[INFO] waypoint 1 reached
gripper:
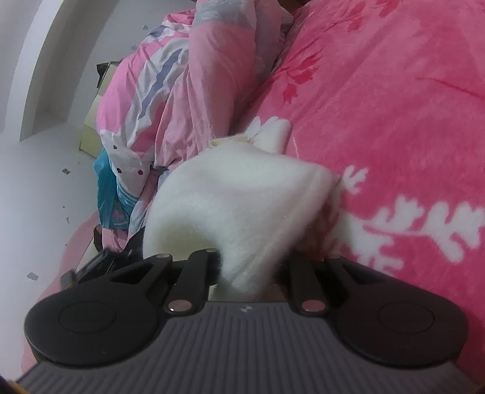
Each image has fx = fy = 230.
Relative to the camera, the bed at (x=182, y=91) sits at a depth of five hundred twenty-one millimetres.
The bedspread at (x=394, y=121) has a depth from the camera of one hundred twenty-one millimetres.
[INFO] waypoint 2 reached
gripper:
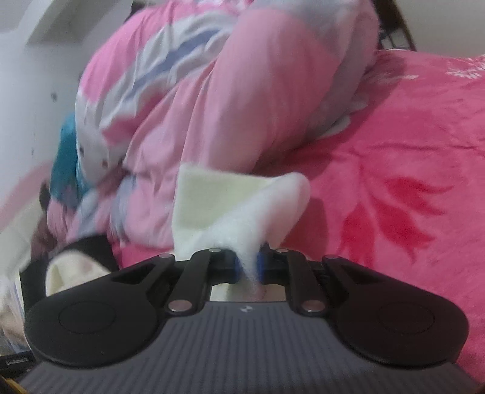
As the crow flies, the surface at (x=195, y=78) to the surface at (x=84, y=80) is three hundred eighty-two millimetres.
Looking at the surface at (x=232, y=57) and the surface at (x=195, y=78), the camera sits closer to the surface at (x=232, y=57).
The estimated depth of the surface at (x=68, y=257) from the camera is three hundred fifty millimetres.
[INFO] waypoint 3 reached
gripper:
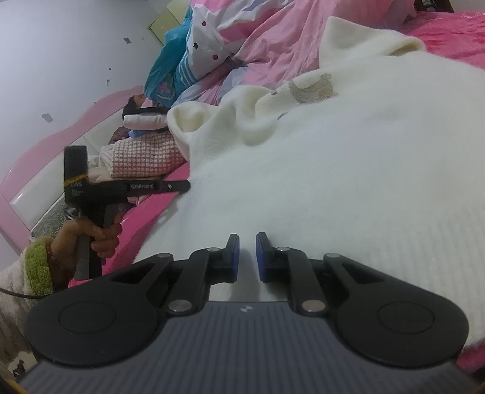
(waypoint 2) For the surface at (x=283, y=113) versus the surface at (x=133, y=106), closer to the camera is the surface at (x=283, y=113).
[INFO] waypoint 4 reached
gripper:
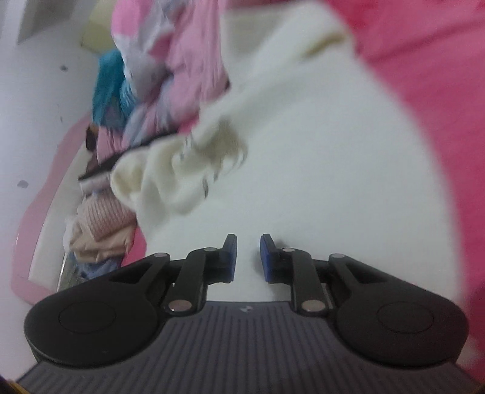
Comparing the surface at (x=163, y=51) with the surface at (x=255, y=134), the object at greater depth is the surface at (x=163, y=51).
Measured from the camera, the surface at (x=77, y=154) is one thousand two hundred twenty-five millimetres away.
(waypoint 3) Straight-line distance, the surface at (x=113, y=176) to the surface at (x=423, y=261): six hundred eighty-five millimetres.
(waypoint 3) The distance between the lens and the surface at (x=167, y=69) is eight hundred fourteen millimetres.
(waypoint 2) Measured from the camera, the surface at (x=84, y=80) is four hundred forty-seven millimetres away.
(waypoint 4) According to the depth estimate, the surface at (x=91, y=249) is five hundred thirty-one millimetres from the camera.
